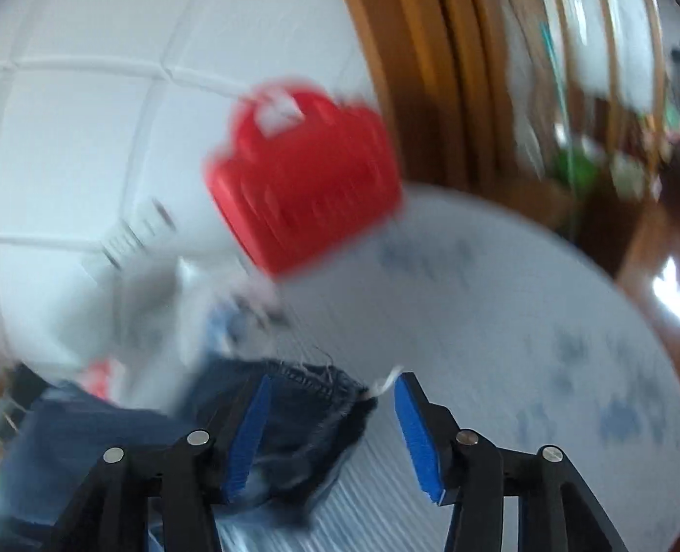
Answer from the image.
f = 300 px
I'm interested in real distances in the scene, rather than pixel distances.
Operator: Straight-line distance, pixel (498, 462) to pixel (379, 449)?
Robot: The straight-line distance between pixel (498, 462) and pixel (379, 449) is 264 mm.
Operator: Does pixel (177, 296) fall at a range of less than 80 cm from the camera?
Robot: yes
